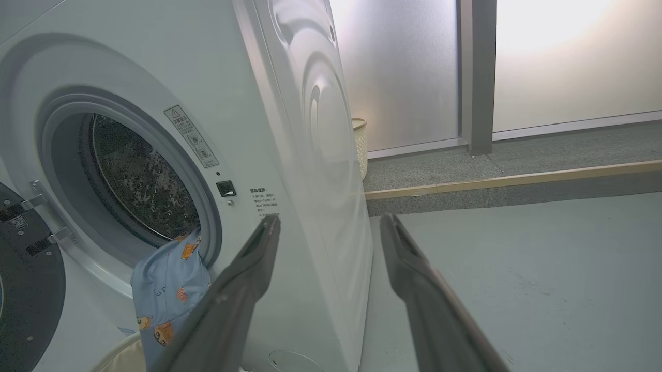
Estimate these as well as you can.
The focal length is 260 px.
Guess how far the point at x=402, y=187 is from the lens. roughly 103.7 centimeters
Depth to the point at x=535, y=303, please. roughly 61.3 centimeters
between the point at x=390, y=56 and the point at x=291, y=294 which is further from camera the point at x=390, y=56
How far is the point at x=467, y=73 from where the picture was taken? roughly 103.3 centimeters
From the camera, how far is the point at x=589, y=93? roughly 100.7 centimeters
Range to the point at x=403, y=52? roughly 108.9 centimeters
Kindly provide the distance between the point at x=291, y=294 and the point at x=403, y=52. roughly 108.2 centimeters
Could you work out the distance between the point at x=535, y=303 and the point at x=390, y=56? roughly 102.2 centimeters
